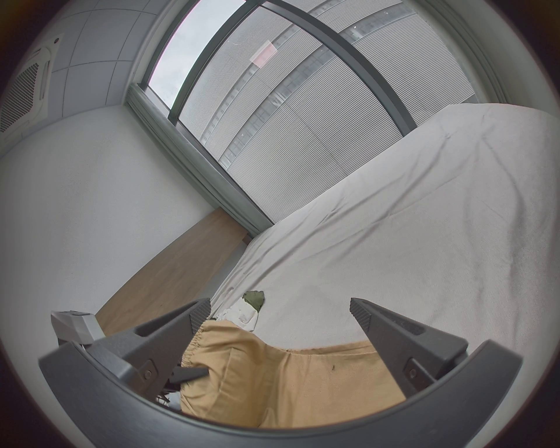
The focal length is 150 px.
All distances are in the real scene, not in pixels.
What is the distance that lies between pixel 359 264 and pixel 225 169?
55.89 inches

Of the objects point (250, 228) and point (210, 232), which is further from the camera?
point (250, 228)

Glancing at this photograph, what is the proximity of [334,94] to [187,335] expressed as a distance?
50.98 inches

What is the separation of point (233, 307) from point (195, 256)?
26.91 inches

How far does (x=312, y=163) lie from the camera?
1.102 m

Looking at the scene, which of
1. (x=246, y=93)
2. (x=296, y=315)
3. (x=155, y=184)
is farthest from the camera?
(x=155, y=184)

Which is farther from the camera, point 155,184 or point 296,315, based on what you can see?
point 155,184

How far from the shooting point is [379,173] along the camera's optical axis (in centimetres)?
59.8

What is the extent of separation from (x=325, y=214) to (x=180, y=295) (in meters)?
1.019

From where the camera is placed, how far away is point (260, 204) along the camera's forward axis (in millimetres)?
1437

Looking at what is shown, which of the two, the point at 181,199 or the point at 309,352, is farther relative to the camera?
the point at 181,199

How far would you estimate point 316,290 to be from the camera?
1.205 ft

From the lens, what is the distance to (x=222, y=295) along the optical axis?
0.824 metres

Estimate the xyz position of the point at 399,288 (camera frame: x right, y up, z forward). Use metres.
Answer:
(0.210, -0.111, 0.209)

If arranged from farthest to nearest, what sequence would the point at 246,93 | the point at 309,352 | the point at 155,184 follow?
the point at 155,184 → the point at 246,93 → the point at 309,352

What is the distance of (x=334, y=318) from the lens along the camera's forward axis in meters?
0.264

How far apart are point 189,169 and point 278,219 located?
99.6cm

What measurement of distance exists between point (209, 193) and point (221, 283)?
83.0 centimetres

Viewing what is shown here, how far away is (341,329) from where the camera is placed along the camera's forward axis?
0.763ft

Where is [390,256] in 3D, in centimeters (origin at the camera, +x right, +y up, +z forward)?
(23.6, -6.8, 27.3)

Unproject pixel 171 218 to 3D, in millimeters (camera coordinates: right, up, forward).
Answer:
(-902, 53, 1097)

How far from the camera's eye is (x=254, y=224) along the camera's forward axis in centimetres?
142.9

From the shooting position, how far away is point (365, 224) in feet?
1.372
